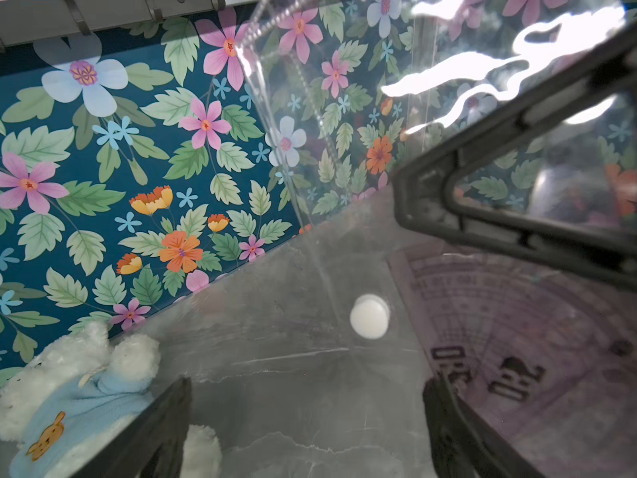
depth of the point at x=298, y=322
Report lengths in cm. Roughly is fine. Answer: Estimated at 43 cm.
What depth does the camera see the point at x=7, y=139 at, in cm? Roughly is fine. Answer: It's about 31 cm away.
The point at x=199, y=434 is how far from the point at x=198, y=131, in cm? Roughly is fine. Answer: Roughly 38 cm.
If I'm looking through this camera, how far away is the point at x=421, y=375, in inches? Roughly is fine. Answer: Approximately 14 in.
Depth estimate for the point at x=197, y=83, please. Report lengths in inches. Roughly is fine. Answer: Roughly 16 in.
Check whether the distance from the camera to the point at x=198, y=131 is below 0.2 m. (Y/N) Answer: N
